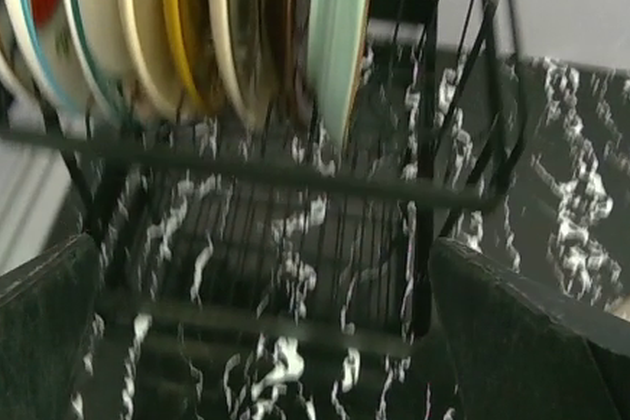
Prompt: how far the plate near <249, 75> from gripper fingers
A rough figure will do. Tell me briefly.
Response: About 6 inches from the plate near <249, 75>.

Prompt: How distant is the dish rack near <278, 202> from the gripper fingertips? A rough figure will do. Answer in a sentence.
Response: The fingertips are 16 inches from the dish rack.

